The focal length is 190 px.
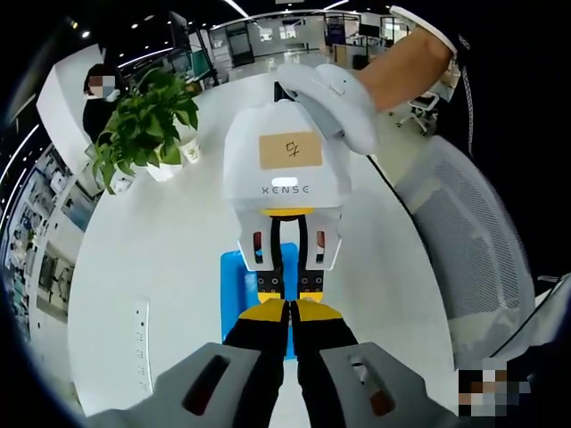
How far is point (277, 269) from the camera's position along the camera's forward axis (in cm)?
15.5

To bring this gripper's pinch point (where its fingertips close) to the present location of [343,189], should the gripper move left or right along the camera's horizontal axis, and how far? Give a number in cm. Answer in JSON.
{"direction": "right", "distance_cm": 2.0}

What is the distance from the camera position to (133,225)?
1.405 ft

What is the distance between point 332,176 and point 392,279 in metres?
0.283

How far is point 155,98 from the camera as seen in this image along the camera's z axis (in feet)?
1.072

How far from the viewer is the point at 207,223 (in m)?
0.392

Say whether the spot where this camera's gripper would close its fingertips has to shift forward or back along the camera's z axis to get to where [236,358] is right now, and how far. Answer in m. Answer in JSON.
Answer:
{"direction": "back", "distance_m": 0.067}

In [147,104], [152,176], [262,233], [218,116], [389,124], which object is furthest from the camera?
[389,124]

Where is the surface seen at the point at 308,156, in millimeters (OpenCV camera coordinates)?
(8, -23, 73)

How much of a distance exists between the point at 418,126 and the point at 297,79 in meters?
2.658

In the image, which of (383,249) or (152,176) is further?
(152,176)

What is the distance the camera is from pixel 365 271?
28.9cm

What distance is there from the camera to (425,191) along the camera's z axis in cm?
33.1

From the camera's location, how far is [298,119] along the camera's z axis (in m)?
0.074

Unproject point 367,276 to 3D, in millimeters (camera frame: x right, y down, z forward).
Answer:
(131, 104, 283)

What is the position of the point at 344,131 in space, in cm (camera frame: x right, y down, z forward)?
(2.6, -3.8, 7.7)

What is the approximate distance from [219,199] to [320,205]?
0.395m

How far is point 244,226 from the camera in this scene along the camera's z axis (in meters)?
0.147

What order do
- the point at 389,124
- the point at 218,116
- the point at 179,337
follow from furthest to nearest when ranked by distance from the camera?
1. the point at 389,124
2. the point at 218,116
3. the point at 179,337

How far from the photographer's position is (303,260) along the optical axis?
0.155 metres

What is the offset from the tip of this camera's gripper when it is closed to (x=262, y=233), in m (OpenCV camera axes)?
(-0.024, -0.044, 0.032)

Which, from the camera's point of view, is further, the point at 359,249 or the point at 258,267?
the point at 359,249

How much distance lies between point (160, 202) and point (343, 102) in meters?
0.562

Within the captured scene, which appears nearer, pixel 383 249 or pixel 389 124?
pixel 383 249

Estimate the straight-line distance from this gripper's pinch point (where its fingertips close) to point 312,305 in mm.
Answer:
20

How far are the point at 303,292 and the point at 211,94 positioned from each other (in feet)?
4.666

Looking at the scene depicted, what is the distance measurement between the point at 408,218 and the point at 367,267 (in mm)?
144
